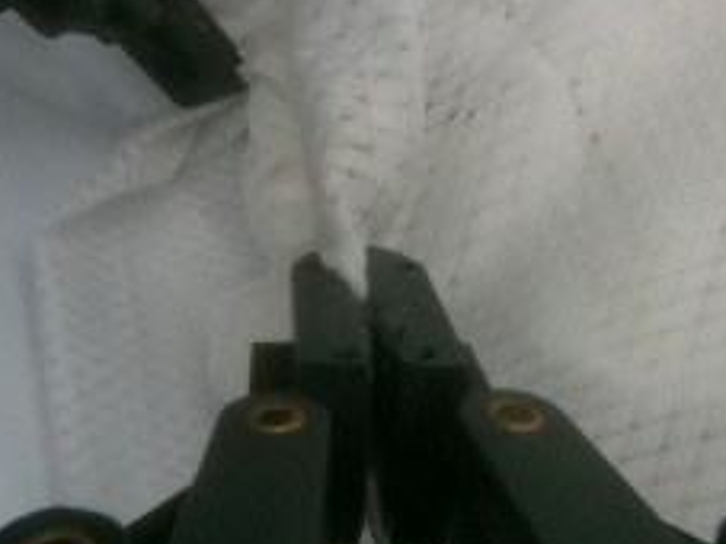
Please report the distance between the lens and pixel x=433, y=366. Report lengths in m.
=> Its depth is about 0.076 meters.
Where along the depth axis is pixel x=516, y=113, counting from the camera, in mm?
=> Approximately 148 millimeters.
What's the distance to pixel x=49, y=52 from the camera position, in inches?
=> It's roughly 9.4 inches from the lens.
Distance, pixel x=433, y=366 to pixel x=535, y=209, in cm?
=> Just about 7.6 centimeters.
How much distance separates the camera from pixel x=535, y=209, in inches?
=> 5.7 inches.
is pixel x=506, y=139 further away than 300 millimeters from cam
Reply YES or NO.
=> NO.
